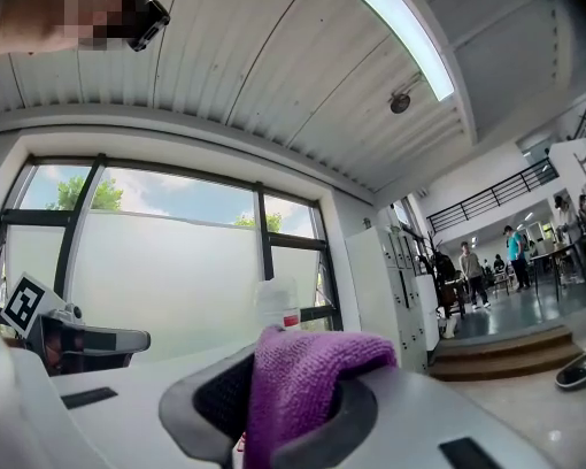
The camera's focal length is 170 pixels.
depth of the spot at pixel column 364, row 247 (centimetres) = 184.2
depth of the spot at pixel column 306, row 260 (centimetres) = 212.7
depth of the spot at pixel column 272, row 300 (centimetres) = 90.2
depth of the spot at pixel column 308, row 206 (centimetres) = 256.0
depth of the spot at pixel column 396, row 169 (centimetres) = 259.4
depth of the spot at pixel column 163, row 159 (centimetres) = 140.3
